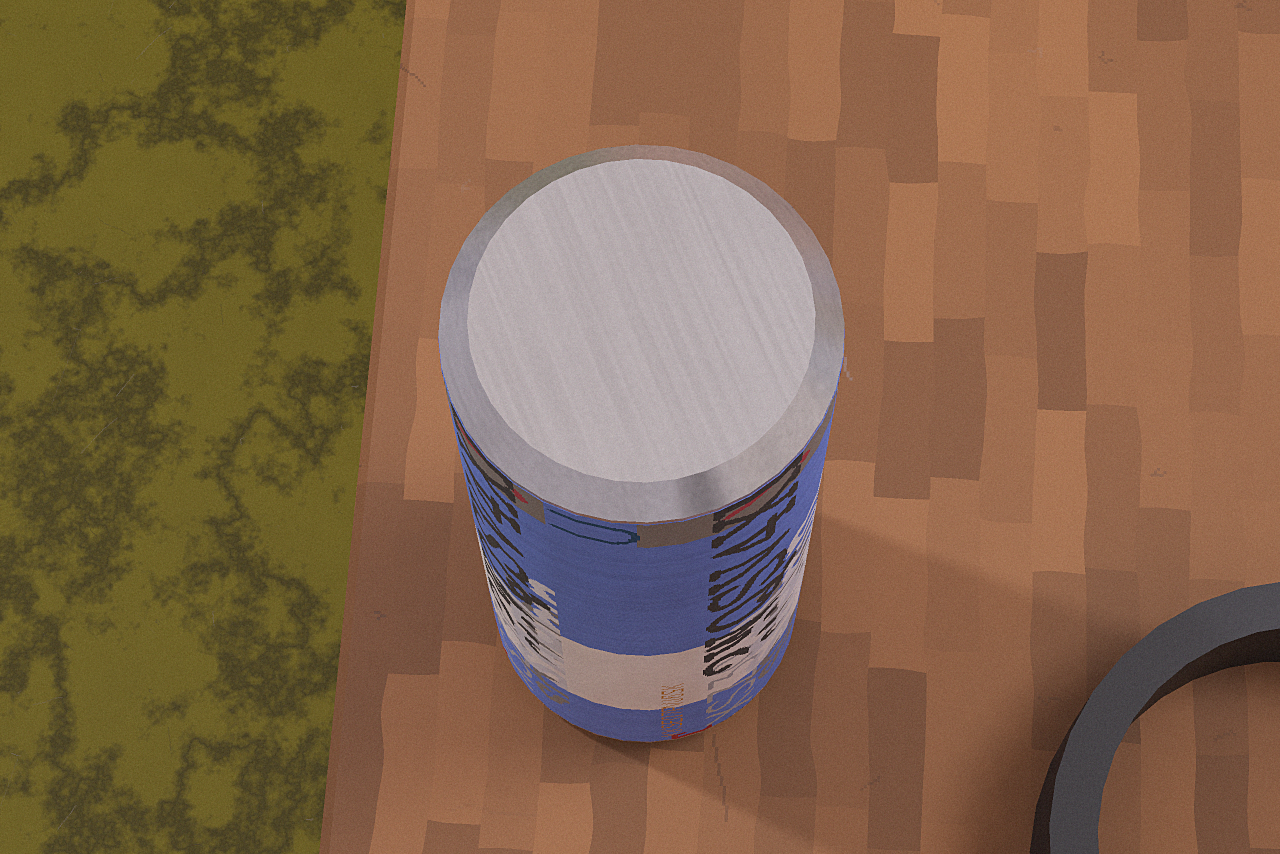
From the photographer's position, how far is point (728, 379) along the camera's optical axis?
0.337m

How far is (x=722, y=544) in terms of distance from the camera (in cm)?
35.1

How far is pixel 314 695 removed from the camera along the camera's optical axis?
1198 millimetres

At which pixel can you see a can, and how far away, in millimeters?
(642,430), 334 millimeters

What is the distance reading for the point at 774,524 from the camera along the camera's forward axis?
0.358m

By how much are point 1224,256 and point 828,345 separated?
17.1cm

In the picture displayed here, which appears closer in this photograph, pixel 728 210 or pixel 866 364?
pixel 728 210

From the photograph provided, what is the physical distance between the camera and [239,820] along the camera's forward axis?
1.179 m

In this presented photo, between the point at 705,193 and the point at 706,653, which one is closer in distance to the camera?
the point at 705,193

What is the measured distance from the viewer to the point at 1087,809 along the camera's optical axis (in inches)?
16.88

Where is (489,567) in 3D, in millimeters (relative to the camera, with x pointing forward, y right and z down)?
(406, -23, 22)

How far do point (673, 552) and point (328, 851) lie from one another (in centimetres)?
13.1

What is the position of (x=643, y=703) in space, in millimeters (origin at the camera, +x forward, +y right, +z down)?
(426, 1, 45)

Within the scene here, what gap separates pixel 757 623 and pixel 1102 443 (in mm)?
100

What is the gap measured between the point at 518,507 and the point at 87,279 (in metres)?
0.958

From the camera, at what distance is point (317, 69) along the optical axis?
1.305m

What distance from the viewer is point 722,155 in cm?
49.5
